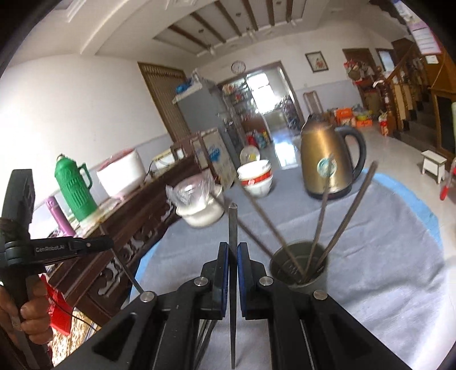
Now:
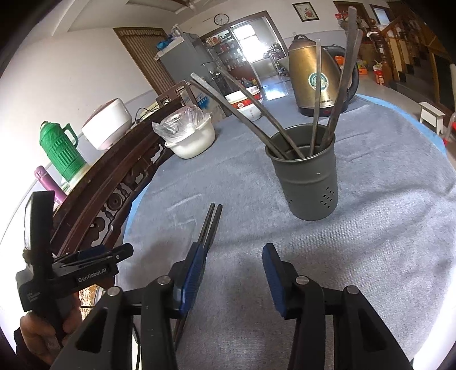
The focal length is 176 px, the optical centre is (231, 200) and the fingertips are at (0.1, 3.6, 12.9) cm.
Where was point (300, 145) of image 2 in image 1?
[299, 254]
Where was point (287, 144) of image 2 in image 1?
[288, 257]
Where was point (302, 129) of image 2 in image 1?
[302, 244]
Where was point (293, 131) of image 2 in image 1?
[294, 245]
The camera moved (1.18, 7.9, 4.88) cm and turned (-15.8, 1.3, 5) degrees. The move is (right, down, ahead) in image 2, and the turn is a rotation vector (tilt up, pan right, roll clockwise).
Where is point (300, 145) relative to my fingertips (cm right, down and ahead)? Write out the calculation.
In image 1: (299, 254)
Lens distortion: too large to triangulate
Estimated depth ≈ 20.7 cm
Right of the camera ≈ 9.0 cm
Down from the camera ≈ -7.2 cm
From the fingertips = (right, down, depth) − fingertips = (9.0, -7.2, 20.7) − (0.1, 3.6, 12.9) = (8.9, -10.8, 7.8) cm
Between the fingers? no
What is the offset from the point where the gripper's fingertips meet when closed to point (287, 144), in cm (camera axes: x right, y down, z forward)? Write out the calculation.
In image 1: (288, 257)
Lens distortion: too large to triangulate
Estimated depth ≈ 20.7 cm
Right of the camera ≈ 7.2 cm
Down from the camera ≈ -7.1 cm
From the fingertips = (right, down, depth) − fingertips = (7.2, -7.1, 20.7) − (0.1, 3.6, 12.9) = (7.1, -10.7, 7.8) cm
Between the fingers? no
